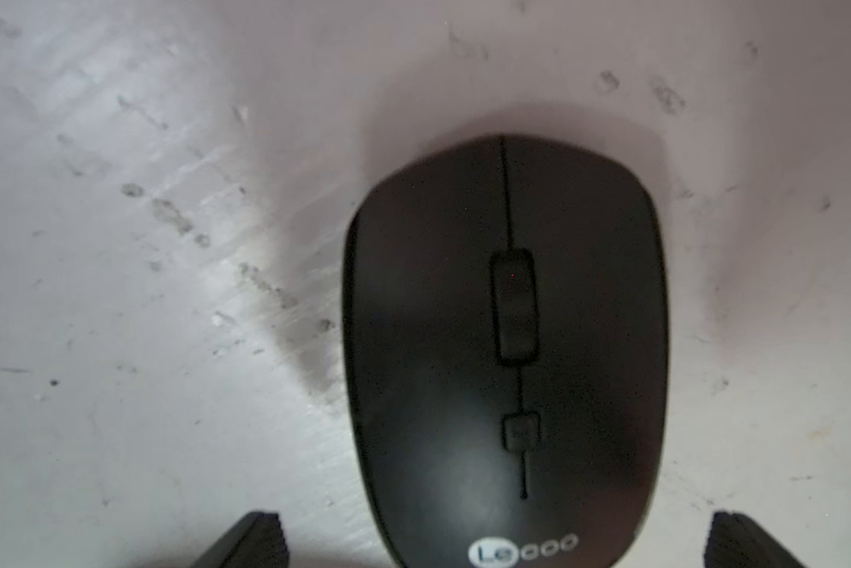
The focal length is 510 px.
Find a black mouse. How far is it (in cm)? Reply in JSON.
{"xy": [501, 273], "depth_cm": 8.0}
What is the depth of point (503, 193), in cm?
7.9
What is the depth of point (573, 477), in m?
0.090
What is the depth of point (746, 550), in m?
0.083
